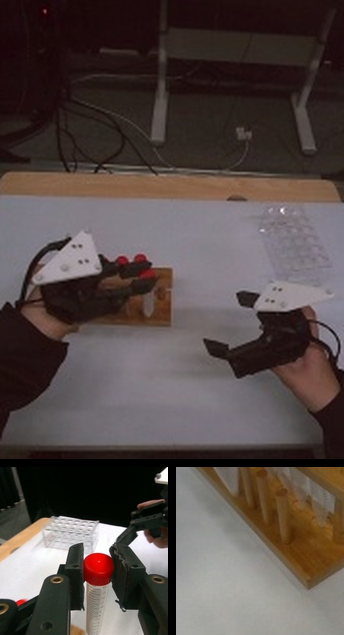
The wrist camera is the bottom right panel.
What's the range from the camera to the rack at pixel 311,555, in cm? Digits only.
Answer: 25.8
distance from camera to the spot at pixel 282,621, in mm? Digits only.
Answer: 237
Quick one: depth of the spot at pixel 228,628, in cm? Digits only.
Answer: 23.9
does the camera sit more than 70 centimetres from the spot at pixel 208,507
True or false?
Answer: false
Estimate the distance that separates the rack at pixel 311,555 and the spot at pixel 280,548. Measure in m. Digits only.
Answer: 0.028
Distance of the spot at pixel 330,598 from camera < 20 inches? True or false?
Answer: true
